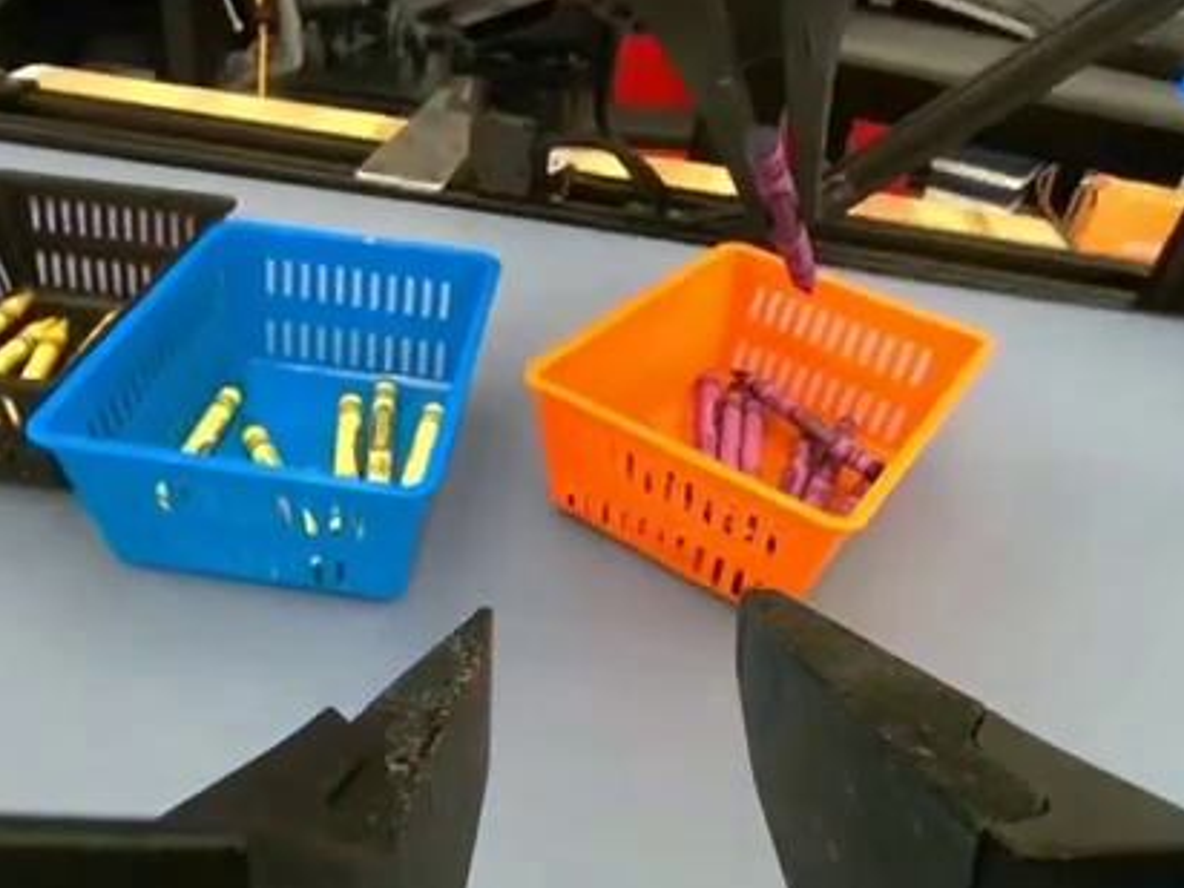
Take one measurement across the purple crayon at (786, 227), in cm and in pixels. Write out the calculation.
Physical size ≈ 5.0 cm
Endpoints: (760, 127), (803, 288)
Size in pixels = sqrt((803 - 760)^2 + (288 - 127)^2) = 167 px
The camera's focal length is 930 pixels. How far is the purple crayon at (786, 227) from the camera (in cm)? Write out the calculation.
Distance from the camera = focal length * physical size / size in pixels = 930 * 5.0 / 167 = 27.8 cm
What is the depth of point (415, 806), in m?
0.07
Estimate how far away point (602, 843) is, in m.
0.23
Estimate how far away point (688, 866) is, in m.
0.23
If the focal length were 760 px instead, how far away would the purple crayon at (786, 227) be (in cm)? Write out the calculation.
Distance from the camera = focal length * physical size / size in pixels = 760 * 5.0 / 167 = 22.8 cm
